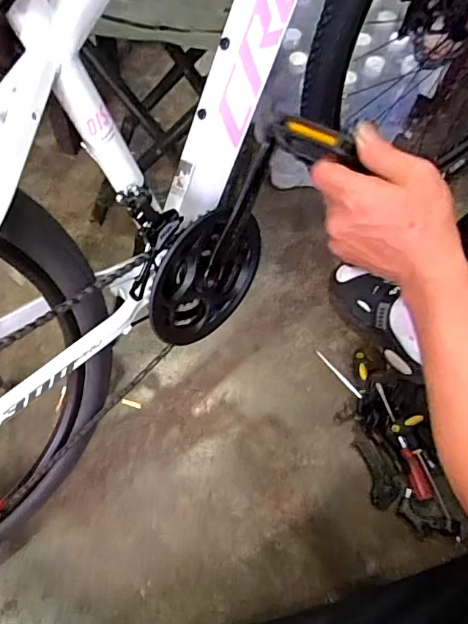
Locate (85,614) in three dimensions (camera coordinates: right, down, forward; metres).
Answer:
(-0.226, 0.473, 0.634)

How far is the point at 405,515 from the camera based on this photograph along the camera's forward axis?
75.5 cm

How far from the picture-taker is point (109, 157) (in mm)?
478

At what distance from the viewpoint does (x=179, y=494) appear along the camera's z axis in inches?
29.76

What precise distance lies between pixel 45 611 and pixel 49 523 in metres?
0.14

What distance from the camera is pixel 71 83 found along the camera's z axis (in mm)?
419

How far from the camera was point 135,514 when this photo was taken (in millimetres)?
722

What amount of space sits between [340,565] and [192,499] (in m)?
0.25

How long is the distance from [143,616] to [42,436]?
34.9 centimetres

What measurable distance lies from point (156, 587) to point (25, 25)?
70.3cm

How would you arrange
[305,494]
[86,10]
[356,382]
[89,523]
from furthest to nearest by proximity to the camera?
[356,382]
[305,494]
[89,523]
[86,10]

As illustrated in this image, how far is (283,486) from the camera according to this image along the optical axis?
77.6cm

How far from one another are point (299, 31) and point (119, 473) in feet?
2.78

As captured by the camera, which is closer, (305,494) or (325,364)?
(305,494)

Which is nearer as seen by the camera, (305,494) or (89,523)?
(89,523)

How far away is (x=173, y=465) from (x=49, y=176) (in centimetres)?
70.2

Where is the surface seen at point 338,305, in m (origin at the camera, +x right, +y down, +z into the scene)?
(0.186, 0.004, 0.959)

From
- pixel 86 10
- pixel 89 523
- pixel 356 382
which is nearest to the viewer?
pixel 86 10

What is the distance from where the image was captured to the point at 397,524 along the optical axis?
748 mm

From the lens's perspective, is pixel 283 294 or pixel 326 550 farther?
pixel 283 294

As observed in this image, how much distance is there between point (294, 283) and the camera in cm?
98.1

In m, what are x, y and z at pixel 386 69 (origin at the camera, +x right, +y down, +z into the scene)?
(0.246, -0.397, 0.983)

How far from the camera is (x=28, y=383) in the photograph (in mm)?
467
